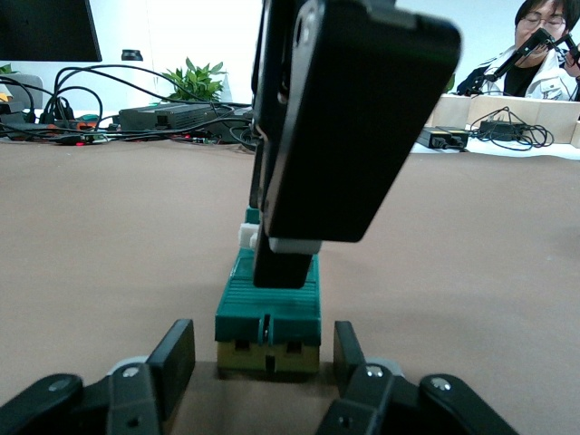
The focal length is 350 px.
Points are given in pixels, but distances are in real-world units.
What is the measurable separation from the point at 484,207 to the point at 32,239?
0.41 meters

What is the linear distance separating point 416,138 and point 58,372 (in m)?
0.17

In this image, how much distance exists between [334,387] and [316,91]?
117 millimetres

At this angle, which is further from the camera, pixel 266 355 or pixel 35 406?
pixel 266 355

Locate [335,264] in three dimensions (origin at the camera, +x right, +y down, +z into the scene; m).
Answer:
(0.029, 0.029, 0.241)

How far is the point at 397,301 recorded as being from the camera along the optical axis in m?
0.20

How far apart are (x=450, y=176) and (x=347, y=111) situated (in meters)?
0.44

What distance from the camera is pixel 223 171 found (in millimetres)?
475

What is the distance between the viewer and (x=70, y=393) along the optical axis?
99 millimetres

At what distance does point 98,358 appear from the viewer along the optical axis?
0.15 m

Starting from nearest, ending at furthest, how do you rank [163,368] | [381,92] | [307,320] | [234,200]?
[381,92]
[163,368]
[307,320]
[234,200]

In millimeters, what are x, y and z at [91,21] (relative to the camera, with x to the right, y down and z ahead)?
(-420, -416, 724)

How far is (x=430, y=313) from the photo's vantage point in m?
0.19

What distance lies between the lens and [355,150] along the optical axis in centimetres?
9.3

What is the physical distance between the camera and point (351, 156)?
94mm

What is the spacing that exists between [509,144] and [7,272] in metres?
0.88

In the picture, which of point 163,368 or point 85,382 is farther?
point 85,382

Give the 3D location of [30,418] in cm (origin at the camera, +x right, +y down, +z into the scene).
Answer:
(-6.7, 5.1, 9.0)

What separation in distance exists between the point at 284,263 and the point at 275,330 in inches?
1.09

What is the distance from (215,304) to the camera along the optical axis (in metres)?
0.20

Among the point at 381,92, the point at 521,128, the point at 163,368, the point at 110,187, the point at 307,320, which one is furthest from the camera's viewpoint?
the point at 521,128

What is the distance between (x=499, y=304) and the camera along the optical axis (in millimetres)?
199

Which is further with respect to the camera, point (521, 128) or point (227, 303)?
point (521, 128)
